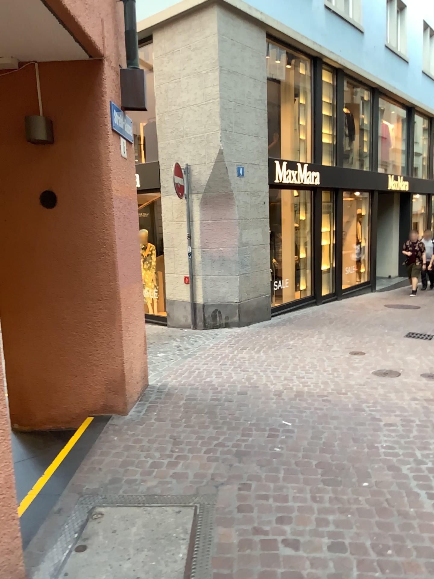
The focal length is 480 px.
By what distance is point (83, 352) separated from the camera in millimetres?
3816

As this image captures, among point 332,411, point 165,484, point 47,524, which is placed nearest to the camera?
point 47,524

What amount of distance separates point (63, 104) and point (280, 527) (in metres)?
3.15

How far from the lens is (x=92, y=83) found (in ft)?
11.6

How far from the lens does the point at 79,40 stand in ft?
10.1

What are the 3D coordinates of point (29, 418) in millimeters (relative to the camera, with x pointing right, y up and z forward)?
(-1512, -1095, 3887)

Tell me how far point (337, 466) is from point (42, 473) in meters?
1.76

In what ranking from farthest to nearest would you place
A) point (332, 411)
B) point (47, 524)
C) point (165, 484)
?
point (332, 411) → point (165, 484) → point (47, 524)

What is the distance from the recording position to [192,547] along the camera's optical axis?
220cm

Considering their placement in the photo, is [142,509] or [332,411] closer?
[142,509]

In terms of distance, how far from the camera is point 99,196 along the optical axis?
3.68 metres

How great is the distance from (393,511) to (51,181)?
3.13m

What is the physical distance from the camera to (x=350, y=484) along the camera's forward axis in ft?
8.96

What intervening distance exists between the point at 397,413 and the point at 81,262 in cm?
278

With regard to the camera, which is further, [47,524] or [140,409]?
[140,409]

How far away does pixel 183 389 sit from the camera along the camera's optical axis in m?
4.59

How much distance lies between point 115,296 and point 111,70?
5.86 feet

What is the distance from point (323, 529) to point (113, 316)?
226 cm

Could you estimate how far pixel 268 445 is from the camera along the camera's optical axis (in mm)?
3273

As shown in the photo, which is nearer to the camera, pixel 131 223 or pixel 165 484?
pixel 165 484

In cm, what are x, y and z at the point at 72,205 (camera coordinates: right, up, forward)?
(-109, 59, 365)

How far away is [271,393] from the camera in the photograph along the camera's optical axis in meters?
4.41

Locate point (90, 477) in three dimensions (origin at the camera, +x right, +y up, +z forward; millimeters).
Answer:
(-741, -1145, 2832)
